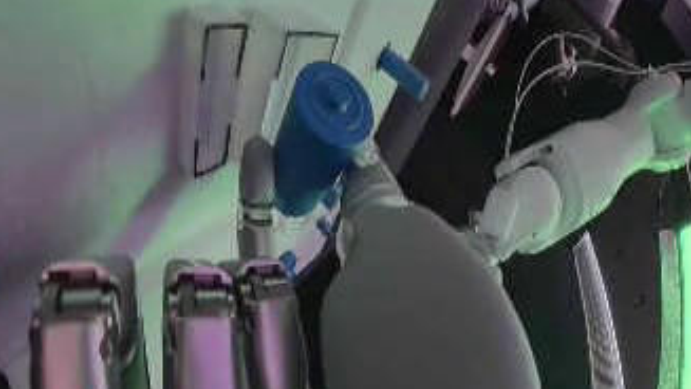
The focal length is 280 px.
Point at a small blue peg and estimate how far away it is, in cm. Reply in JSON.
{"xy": [404, 72], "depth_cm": 19.7}
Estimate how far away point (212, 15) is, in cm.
8.6
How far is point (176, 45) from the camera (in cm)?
8.7
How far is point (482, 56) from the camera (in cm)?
132.1
